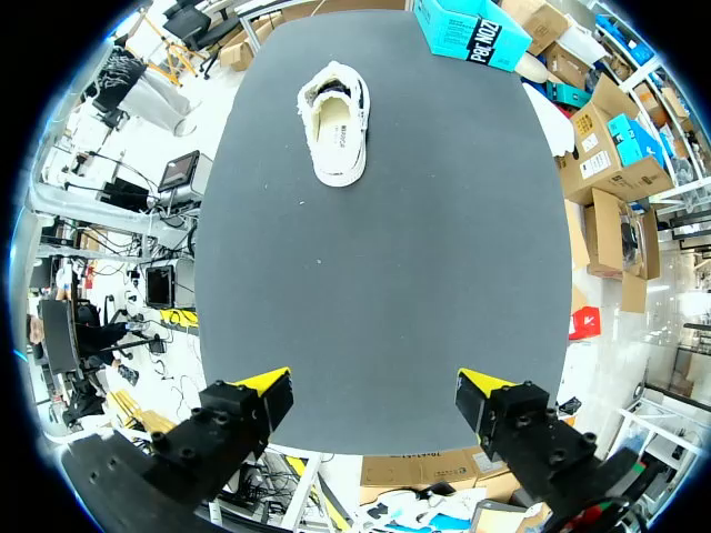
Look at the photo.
How far is it from the spot at pixel column 464, row 391 over to the spot at pixel column 511, row 249? [millimetres] Reply in plain English.
=> I'd say 312 mm.
How far is it from the spot at pixel column 299, row 425 over to the spot at pixel column 352, row 100? [millimetres] Reply in plain English.
=> I'd say 510 mm.
How far is it from the spot at pixel column 552, row 368 over to the spot at pixel column 383, row 224? [millimetres] Reply in plain English.
=> I'd say 405 mm.
